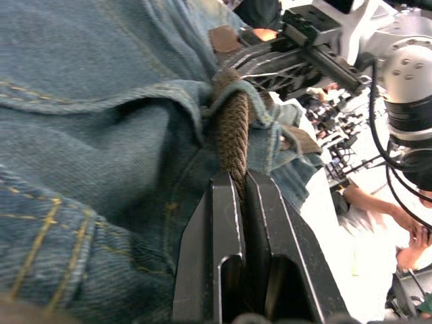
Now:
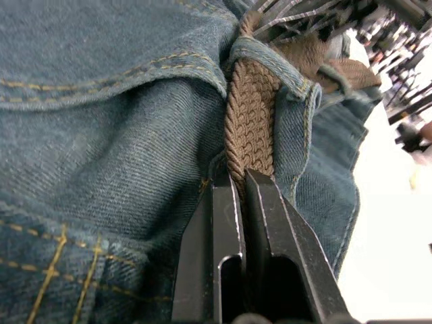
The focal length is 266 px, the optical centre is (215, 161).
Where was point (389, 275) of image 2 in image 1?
out of view
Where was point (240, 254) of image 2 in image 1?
on the gripper
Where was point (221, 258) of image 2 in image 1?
on the gripper
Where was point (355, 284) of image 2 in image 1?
out of view
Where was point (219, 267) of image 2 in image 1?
on the gripper
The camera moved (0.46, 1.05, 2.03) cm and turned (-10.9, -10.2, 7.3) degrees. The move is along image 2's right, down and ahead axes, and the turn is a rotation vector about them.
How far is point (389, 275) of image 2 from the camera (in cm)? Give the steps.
Same point in image 1: out of view, so can't triangulate
Depth ~ 15.8 cm
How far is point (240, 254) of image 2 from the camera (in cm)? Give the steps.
Same point in image 1: it moves with the camera, so can't triangulate
Depth ~ 5.8 cm
